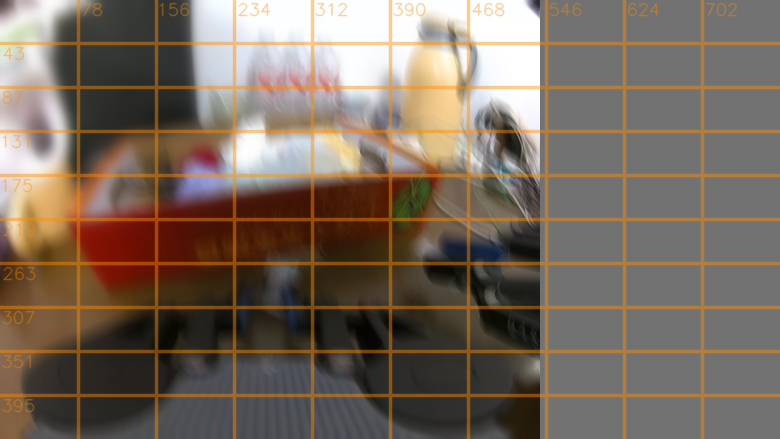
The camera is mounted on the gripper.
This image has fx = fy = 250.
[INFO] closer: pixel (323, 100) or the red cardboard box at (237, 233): red cardboard box at (237, 233)
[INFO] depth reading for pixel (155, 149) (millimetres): 322
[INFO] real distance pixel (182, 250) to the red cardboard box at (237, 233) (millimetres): 40
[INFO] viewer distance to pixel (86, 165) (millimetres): 336
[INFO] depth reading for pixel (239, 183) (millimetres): 182
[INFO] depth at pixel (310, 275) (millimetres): 191
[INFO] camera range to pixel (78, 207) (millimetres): 145
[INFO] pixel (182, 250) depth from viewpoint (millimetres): 169
